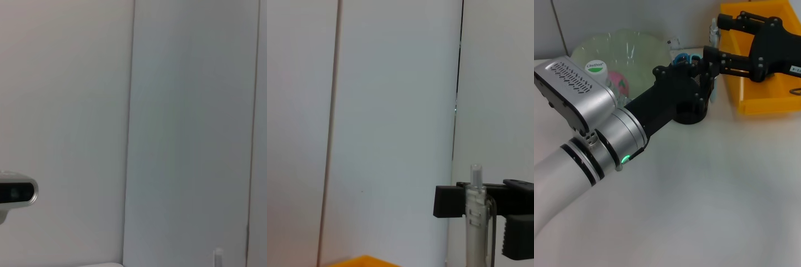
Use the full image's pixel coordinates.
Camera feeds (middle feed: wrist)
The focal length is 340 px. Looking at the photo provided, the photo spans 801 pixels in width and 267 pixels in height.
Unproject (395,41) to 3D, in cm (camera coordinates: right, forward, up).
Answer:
(-0.8, 58.0, 15.6)

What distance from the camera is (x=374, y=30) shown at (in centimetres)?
53.1

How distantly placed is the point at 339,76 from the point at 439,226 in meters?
0.436

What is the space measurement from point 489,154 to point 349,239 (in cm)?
37.9

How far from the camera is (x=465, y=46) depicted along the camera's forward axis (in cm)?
79.3

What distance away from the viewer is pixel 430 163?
0.707 metres

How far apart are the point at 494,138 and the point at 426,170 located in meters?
0.173

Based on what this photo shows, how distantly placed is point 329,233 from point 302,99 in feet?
0.620

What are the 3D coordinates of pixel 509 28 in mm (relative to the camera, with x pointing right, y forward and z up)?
(233, 739, 225)

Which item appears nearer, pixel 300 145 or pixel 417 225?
pixel 300 145

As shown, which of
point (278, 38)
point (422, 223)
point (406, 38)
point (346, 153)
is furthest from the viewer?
point (422, 223)

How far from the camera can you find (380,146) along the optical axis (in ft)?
1.830

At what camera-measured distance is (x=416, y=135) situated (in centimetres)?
65.6

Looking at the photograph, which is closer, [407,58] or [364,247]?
[364,247]

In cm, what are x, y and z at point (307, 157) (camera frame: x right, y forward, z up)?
(-11.9, 43.3, -3.0)

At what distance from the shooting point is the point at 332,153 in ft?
1.530

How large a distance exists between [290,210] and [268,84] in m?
0.153

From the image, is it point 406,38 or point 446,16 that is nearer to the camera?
point 406,38

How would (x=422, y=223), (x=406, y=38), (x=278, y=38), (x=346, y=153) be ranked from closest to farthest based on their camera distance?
(x=278, y=38) < (x=346, y=153) < (x=406, y=38) < (x=422, y=223)

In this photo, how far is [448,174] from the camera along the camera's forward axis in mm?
783

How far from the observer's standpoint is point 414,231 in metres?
0.664

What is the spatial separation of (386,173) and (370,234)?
10.3 centimetres

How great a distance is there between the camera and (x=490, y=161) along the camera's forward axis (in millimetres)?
743
